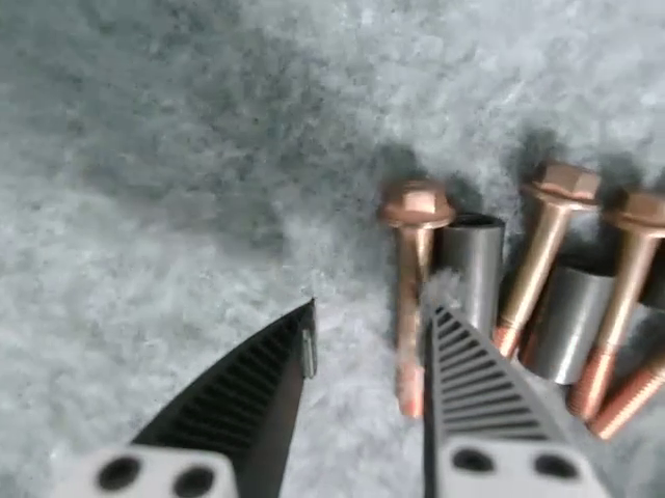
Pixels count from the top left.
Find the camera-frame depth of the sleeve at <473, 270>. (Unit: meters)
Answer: It's roughly 0.121 m from the lens.
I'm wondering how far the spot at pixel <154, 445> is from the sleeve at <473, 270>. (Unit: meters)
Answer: About 0.083 m, straight-line.
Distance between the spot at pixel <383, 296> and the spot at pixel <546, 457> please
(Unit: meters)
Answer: About 0.068 m.
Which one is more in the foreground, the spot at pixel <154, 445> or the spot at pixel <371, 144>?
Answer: The spot at pixel <154, 445> sits closer.
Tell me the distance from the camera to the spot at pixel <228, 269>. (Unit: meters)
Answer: 0.131 m from the camera.
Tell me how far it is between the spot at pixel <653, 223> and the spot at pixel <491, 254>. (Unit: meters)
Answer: Best guess: 0.043 m.
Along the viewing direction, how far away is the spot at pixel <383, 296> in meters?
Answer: 0.136 m from the camera.
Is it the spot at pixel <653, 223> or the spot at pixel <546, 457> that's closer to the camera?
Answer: Pretty sure it's the spot at pixel <546, 457>.
